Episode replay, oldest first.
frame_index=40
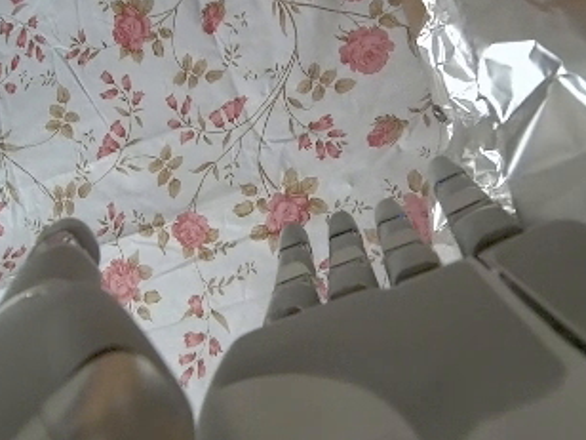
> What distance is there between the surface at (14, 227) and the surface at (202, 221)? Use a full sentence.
Between the surface at (14, 227) and the surface at (202, 221), the distance is 29.9 centimeters.
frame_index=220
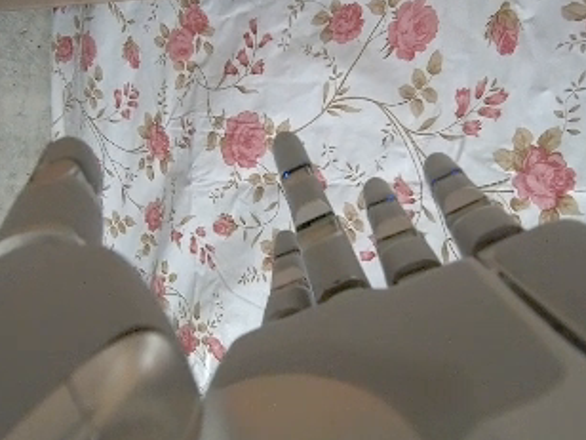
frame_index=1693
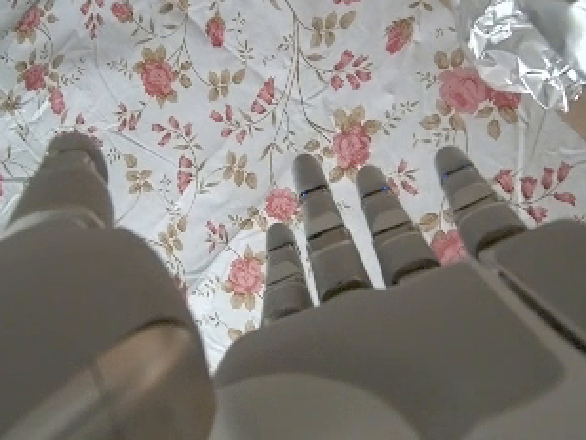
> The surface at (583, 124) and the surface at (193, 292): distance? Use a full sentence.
The surface at (583, 124) and the surface at (193, 292) are 56.7 centimeters apart.
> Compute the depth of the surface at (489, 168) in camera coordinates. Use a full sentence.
Along the camera's viewing axis, the surface at (489, 168) is 55.3 centimeters out.
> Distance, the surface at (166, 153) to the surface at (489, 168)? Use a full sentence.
Between the surface at (166, 153) and the surface at (489, 168), the distance is 48.3 centimeters.
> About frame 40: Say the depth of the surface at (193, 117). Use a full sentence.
The estimated depth of the surface at (193, 117) from the camera is 56.8 centimeters.
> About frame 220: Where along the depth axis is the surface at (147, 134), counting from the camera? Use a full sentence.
The surface at (147, 134) has a depth from the camera of 74.2 centimeters.
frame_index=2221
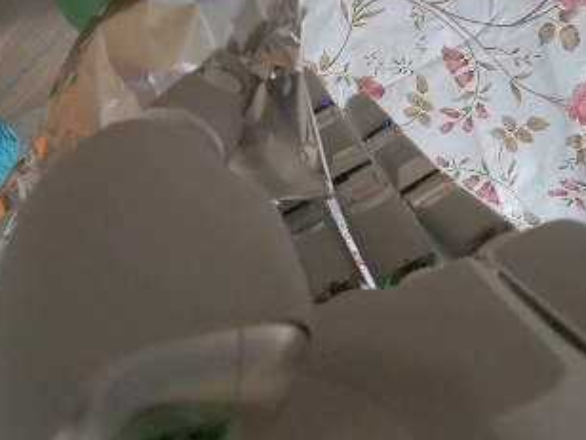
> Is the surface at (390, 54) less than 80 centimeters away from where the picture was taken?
yes
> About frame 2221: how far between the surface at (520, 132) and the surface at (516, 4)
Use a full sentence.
The direct distance between the surface at (520, 132) and the surface at (516, 4) works out to 15.1 centimeters.
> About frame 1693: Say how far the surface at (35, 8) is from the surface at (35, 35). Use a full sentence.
The distance of the surface at (35, 8) from the surface at (35, 35) is about 4.7 centimeters.
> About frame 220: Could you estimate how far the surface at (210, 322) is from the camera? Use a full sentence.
The camera sees the surface at (210, 322) at a depth of 70.0 centimeters.
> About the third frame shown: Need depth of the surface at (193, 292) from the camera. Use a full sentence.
From where the picture was taken, the surface at (193, 292) is about 68.6 centimeters away.
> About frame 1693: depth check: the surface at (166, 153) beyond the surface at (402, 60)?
yes
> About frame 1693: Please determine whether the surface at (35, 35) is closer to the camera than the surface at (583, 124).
no
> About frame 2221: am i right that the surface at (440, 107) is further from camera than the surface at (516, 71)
yes
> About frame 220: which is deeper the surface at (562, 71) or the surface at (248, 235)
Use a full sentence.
Of the surface at (562, 71) and the surface at (248, 235), the camera is farther from the surface at (248, 235).
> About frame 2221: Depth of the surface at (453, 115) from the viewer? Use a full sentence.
Relative to the camera, the surface at (453, 115) sits at a depth of 59.0 centimeters.
